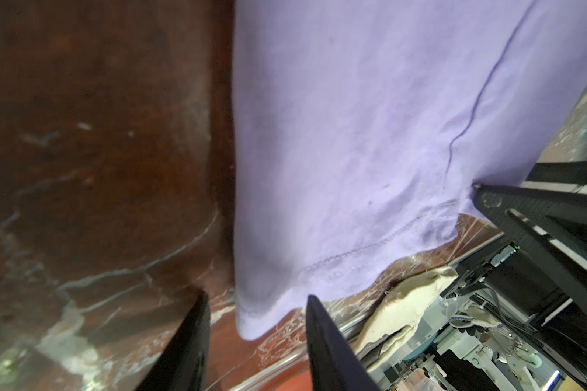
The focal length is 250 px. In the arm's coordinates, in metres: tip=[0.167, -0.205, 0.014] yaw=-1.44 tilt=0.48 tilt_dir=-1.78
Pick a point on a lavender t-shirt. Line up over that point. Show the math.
Lavender t-shirt: at (416, 63)
Where the gripper would land: (250, 304)
Gap right in the picture: about 0.048 m
Gap up in the picture: about 0.079 m
Picture right, in the arm's axes = (cos(yaw), sin(yaw)) = (cos(-1.44), sin(-1.44)) = (0.130, -0.991)
Picture up, in the arm's axes = (-sin(yaw), cos(yaw)) = (0.991, 0.130)
Move = gap right * picture right + gap up * picture up = 0.048 * (0.130, -0.991) + 0.079 * (0.991, 0.130) = (0.085, -0.037) m
New position = tip + move = (0.167, -0.205) + (0.085, -0.037) = (0.252, -0.242) m
Distance to move = sqrt(0.085^2 + (-0.037)^2) = 0.093 m
Lined up before moving (within 0.02 m)? 0.093 >= 0.02, so no
